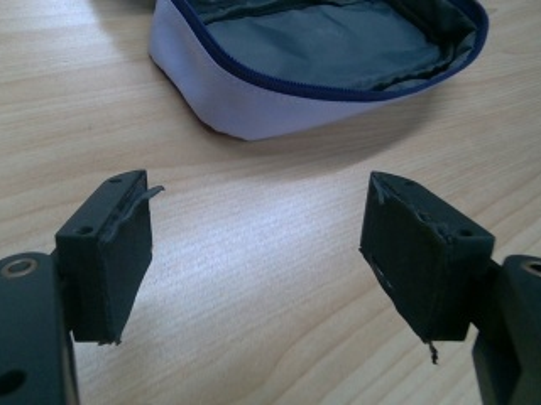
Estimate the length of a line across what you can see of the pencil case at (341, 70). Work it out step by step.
Real size ≈ 17.1 cm
Edges: (163, 70), (460, 70)
Size in pixels = 460 - 163 = 297 px
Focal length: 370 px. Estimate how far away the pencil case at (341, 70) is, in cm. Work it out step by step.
Depth = focal length · real size / size in pixels = 370 · 17.1 / 297 = 21.3 cm
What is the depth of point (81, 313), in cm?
7.5
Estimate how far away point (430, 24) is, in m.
0.272
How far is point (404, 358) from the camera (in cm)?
16.0
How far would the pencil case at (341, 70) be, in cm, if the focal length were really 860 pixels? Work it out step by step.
Depth = focal length · real size / size in pixels = 860 · 17.1 / 297 = 49.5 cm
